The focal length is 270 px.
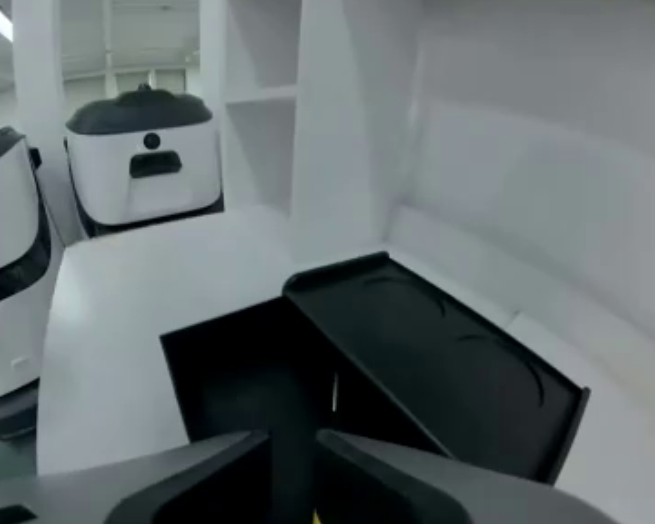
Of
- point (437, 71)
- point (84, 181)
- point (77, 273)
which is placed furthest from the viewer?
point (84, 181)

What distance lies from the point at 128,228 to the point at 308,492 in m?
0.95

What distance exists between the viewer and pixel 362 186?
0.46 meters

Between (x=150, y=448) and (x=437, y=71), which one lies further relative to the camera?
(x=437, y=71)

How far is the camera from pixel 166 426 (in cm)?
17.3

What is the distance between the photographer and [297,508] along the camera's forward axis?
5.22 inches

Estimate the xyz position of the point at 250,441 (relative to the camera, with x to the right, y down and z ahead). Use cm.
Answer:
(-2.8, 6.5, 8.5)

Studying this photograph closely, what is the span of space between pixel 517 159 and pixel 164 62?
6422 mm

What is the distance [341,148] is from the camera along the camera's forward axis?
402 millimetres

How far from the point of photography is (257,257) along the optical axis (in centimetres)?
44.1

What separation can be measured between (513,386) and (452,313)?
86 millimetres

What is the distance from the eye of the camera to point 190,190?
0.89m

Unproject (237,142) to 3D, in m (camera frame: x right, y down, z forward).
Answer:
(-0.186, -0.259, 0.558)

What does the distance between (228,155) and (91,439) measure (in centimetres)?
55.7

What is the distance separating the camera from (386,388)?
0.540 feet

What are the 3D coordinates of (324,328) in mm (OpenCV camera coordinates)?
(-2, 51, 207)

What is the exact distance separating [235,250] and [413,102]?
40.0 centimetres

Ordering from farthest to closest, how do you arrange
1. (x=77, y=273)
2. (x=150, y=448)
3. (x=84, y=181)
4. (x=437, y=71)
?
(x=84, y=181)
(x=437, y=71)
(x=77, y=273)
(x=150, y=448)

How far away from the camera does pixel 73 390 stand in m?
0.18

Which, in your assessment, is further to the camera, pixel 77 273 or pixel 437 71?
pixel 437 71

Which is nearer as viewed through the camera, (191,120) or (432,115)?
(432,115)

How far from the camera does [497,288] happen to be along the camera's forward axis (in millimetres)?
414

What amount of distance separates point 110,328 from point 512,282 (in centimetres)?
56.1
